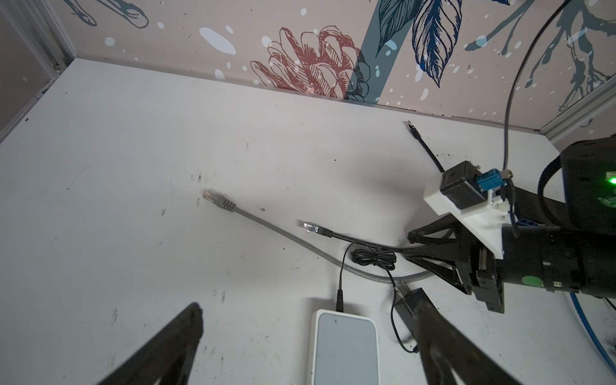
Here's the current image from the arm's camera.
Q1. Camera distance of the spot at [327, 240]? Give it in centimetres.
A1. 30.1 cm

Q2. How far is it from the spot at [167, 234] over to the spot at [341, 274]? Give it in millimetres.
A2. 220 mm

